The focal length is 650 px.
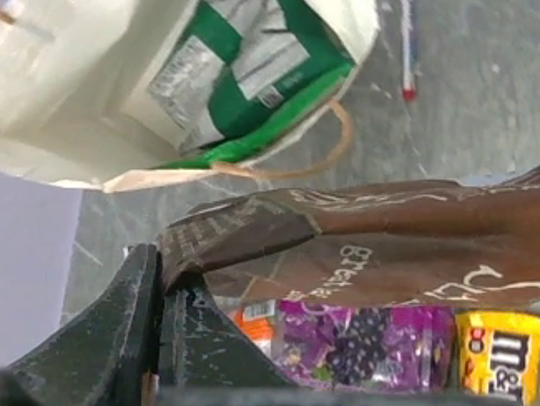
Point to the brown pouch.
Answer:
(462, 233)

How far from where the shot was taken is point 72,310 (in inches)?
31.86

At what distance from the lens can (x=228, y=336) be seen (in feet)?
0.299

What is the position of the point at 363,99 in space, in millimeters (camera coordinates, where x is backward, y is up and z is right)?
(-624, 98, 86)

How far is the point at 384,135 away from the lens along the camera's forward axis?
60.8 cm

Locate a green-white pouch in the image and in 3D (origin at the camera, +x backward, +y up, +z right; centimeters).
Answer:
(246, 57), at (-54.8, 12.3, -2.0)

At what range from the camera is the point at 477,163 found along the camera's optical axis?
55.9 cm

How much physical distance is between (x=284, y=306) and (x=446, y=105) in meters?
0.223

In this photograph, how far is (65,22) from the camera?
45.7cm

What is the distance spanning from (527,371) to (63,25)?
0.423 m

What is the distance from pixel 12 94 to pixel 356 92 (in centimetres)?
32.0

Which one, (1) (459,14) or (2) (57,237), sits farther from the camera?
(2) (57,237)

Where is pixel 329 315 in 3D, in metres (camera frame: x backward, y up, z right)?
(-0.556, -0.093, 0.049)

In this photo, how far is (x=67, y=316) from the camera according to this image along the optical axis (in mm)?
812

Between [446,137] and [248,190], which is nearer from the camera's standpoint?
[446,137]

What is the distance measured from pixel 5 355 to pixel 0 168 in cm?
39.6

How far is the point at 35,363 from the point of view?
0.259 feet

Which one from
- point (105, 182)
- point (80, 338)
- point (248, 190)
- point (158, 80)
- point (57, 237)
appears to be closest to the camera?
point (80, 338)

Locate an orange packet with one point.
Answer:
(256, 325)

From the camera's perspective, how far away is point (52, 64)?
47.0 centimetres
